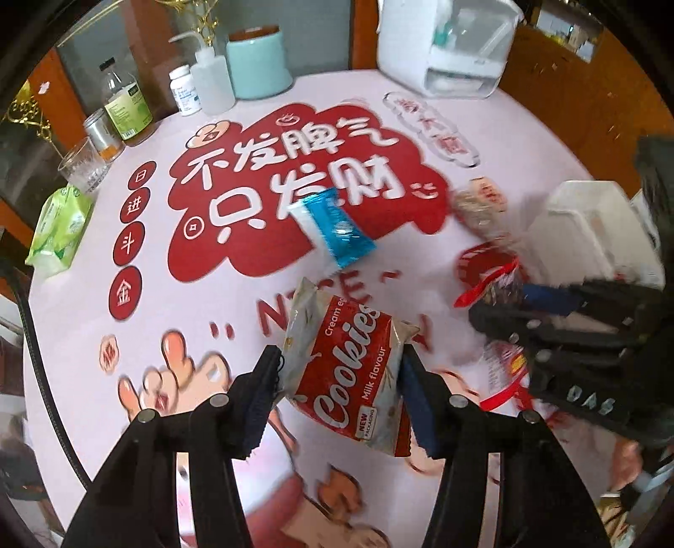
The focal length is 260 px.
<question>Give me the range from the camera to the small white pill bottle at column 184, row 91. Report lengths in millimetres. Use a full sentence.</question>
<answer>The small white pill bottle at column 184, row 91 sits 299 mm from the camera.</answer>
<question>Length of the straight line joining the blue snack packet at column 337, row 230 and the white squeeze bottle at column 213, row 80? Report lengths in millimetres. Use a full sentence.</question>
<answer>The vector from the blue snack packet at column 337, row 230 to the white squeeze bottle at column 213, row 80 has a length of 359 mm.</answer>
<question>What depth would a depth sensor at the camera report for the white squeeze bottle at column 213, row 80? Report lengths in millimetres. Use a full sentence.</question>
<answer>The white squeeze bottle at column 213, row 80 lies at roughly 287 mm from the camera.</answer>
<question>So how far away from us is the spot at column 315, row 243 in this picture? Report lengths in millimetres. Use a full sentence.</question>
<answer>The camera sees the spot at column 315, row 243 at a depth of 229 mm.</answer>
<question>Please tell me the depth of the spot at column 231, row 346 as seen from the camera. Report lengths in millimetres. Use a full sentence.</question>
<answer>The distance from the camera to the spot at column 231, row 346 is 192 mm.</answer>
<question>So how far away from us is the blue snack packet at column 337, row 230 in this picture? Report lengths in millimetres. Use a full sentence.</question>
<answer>The estimated depth of the blue snack packet at column 337, row 230 from the camera is 210 mm.</answer>
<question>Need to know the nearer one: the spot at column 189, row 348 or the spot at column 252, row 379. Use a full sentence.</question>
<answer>In the comparison between the spot at column 189, row 348 and the spot at column 252, row 379, the closer to the camera is the spot at column 252, row 379.</answer>
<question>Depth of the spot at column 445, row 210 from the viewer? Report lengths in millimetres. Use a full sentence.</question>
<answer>Relative to the camera, the spot at column 445, row 210 sits at a depth of 250 mm.</answer>
